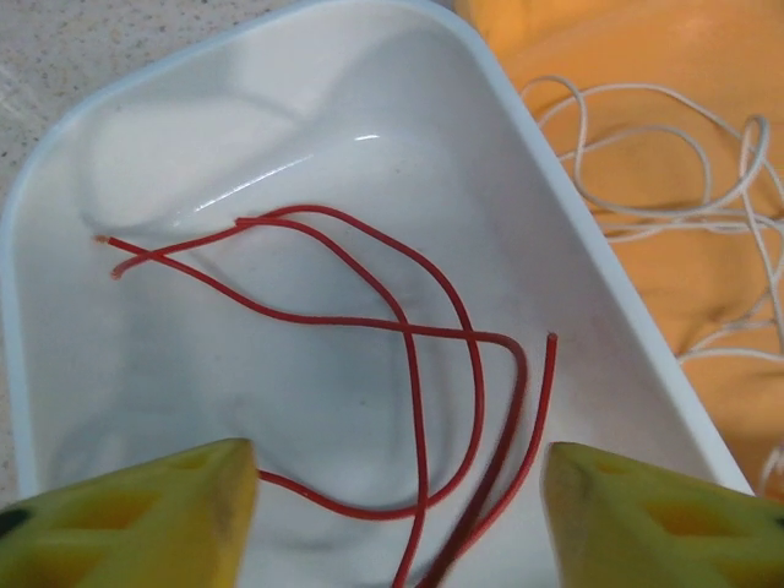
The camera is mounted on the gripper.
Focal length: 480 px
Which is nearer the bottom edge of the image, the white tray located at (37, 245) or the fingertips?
the fingertips
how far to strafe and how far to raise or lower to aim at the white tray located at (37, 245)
118 mm left, then 17 mm up
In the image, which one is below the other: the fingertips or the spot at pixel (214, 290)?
the fingertips
